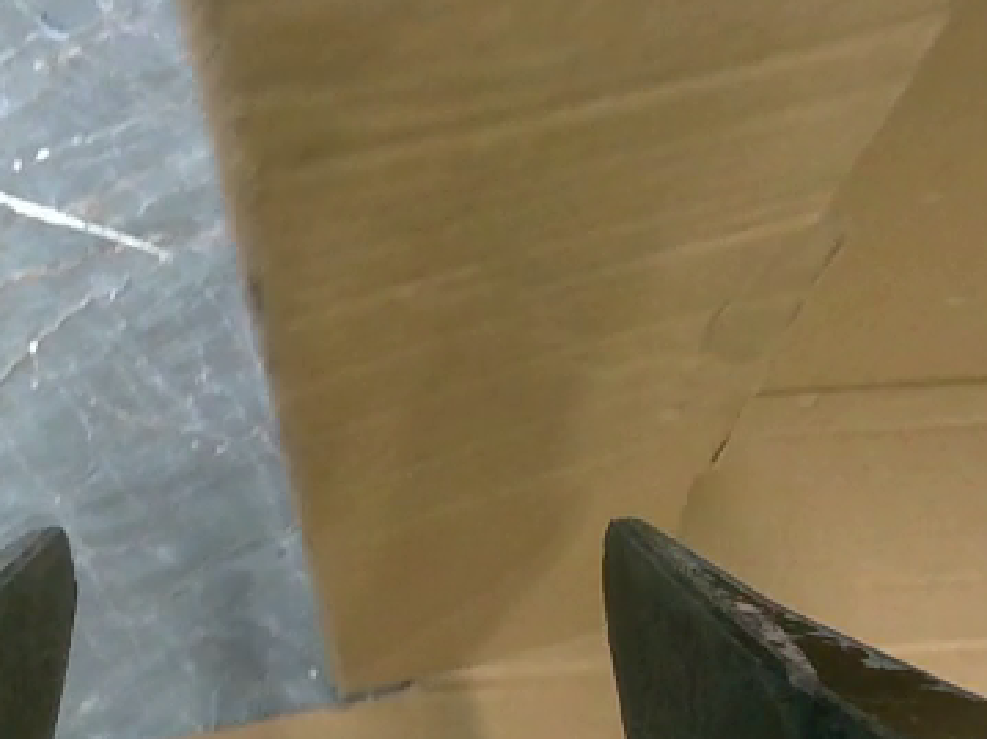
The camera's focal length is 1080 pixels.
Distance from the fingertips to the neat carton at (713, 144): 3.2 inches.
